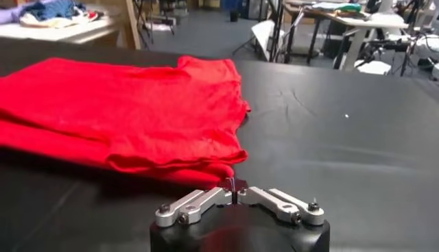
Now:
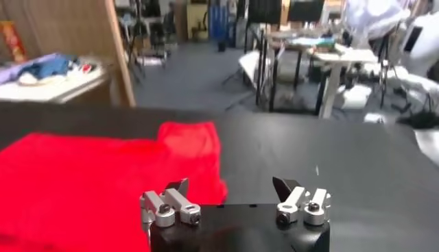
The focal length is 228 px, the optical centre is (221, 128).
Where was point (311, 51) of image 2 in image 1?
[332, 15]
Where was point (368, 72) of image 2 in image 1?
[395, 40]
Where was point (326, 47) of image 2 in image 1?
[351, 12]
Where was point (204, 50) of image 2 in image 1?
[214, 18]
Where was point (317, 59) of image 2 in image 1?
[339, 24]
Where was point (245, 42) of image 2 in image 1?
[259, 11]
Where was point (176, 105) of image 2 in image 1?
hidden
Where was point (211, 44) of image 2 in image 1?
[223, 13]
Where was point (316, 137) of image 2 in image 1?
[343, 88]
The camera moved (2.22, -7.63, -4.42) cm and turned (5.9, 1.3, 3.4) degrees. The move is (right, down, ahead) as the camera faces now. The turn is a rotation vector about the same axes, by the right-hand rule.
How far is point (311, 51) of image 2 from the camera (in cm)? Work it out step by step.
Same point in image 1: (332, 15)
Lens distortion: small
Without the rotation = (332, 15) rotated by (-5.9, -1.3, -3.4) degrees = (315, 38)
Parallax in y = 38 − 51 = -13 px
Pixels from centre = 38 − 128 = -90 px
Depth = (focal length × move down − pixels from centre × move ahead) / parallax = (228 × (-7.63) − (-90) × (-4.42)) / (-13) = (-1739.64 − 397.8) / (-13) = -2137.44 / (-13) = 164.4 cm
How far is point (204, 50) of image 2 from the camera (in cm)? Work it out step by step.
Same point in image 1: (214, 18)
Lens distortion: small
Without the rotation = (214, 18) rotated by (-5.9, -1.3, -3.4) degrees = (204, 46)
Parallax in y = 46 − 50 = -4 px, too small to triangulate
Estimated depth ≈ 579.5 cm
